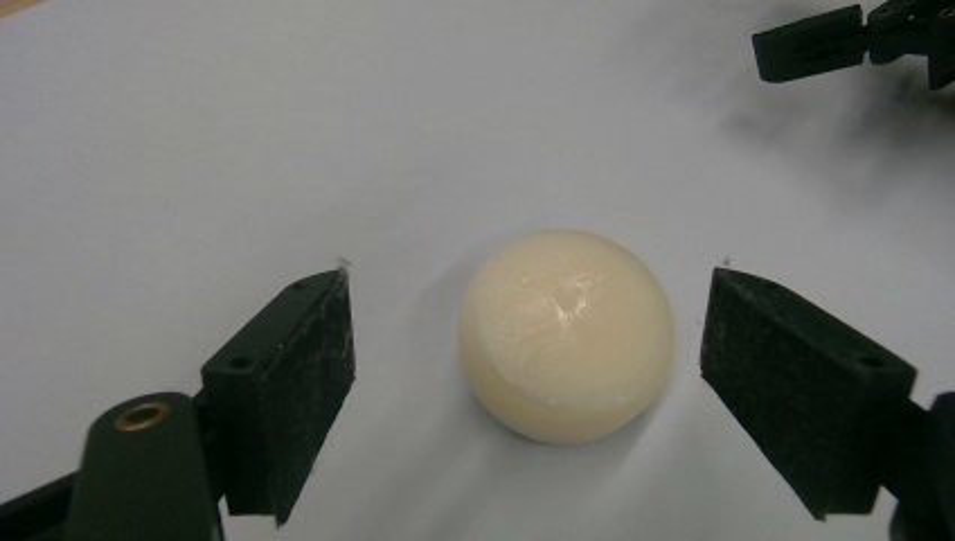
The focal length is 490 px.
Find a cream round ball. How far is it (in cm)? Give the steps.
Location: (566, 334)
Opposite edges: (458, 336), (672, 336)
Apparent span = 672 − 458 = 214 px
True span ≈ 6.3 cm
Depth = focal length × true span / apparent span = 490 × 6.3 / 214 = 14.4 cm
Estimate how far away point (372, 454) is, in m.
0.155
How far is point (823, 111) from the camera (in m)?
0.249
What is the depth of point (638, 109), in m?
0.247
